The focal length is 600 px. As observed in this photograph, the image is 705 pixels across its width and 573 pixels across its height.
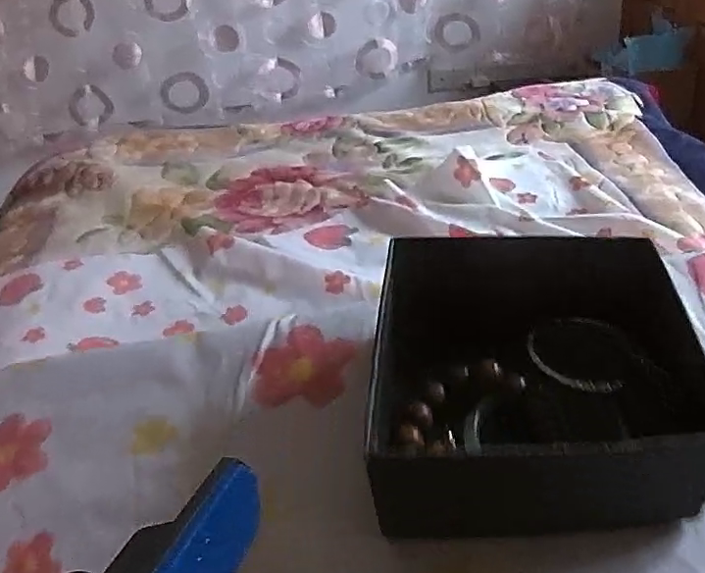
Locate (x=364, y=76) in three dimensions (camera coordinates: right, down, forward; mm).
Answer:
(18, -707, 1961)

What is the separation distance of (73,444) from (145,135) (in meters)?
1.105

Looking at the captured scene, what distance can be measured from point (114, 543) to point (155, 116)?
1.893 m

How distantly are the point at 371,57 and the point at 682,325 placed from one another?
1.885 m

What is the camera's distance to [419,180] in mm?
1010

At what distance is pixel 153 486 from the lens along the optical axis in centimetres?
25.4

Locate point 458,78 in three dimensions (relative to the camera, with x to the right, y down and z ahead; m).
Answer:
(0.349, -0.732, 2.006)

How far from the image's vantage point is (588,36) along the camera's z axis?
6.414 feet

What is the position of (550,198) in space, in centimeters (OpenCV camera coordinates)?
(32.2, -14.6, 94.6)

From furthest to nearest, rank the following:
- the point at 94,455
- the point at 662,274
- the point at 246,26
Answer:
the point at 246,26 > the point at 94,455 > the point at 662,274

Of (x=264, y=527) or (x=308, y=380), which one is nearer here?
(x=264, y=527)

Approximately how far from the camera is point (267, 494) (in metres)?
0.245

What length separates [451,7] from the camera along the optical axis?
1859 millimetres

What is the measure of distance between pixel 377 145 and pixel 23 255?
695mm

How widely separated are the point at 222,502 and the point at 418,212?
83.0 cm

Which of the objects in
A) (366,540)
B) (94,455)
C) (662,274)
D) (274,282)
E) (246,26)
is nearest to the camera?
(366,540)

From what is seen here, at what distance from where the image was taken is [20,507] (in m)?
0.249

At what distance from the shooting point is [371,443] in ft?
0.631

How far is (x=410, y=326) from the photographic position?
28.5 centimetres

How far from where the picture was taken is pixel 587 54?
1.950 metres

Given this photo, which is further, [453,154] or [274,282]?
[453,154]

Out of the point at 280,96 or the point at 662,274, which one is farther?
the point at 280,96

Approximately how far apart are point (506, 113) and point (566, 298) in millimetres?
1046
